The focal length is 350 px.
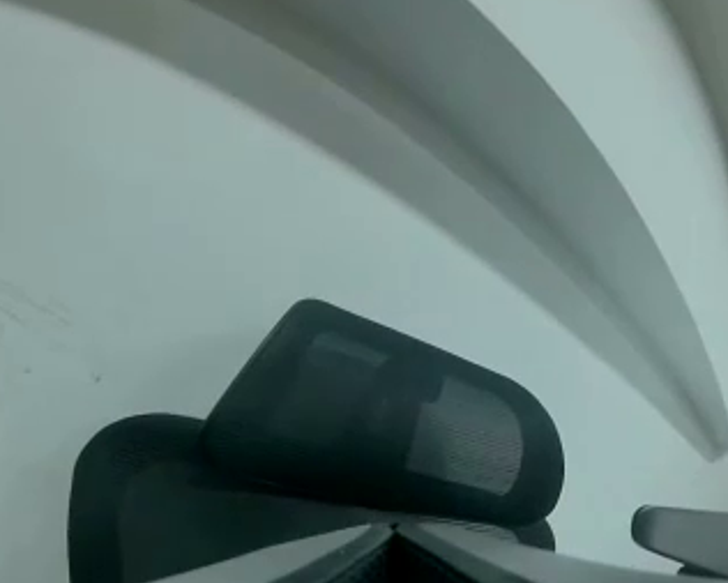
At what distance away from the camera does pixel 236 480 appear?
10.23 inches

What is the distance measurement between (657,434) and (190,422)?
132.6cm

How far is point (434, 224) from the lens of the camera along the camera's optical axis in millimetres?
475

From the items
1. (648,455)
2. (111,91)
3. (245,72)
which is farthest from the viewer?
(648,455)

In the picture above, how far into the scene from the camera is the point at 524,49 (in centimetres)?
35.0

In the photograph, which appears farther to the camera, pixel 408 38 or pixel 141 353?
pixel 408 38

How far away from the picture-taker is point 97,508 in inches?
8.09

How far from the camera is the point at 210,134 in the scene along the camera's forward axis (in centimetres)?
35.1

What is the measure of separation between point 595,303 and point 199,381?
76.6 centimetres

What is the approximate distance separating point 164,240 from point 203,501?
9.60 inches

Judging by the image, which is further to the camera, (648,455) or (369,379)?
(648,455)

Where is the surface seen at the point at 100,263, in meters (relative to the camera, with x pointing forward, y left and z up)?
(0.285, 0.243, 0.034)

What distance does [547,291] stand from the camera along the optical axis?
0.588m

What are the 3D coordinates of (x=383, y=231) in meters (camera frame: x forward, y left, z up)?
(0.434, -0.024, 0.075)

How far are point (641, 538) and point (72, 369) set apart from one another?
44.6cm

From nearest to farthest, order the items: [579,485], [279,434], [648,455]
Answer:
[279,434] → [579,485] → [648,455]

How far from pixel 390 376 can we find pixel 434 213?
24.7 cm

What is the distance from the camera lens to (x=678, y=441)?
1.021 metres

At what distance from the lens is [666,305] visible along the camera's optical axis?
63.9 centimetres

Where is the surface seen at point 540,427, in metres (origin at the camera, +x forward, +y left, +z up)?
(0.332, -0.194, -0.143)

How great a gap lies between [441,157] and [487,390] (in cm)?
33.3

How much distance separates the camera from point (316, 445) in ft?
0.930

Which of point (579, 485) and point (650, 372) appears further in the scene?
point (650, 372)
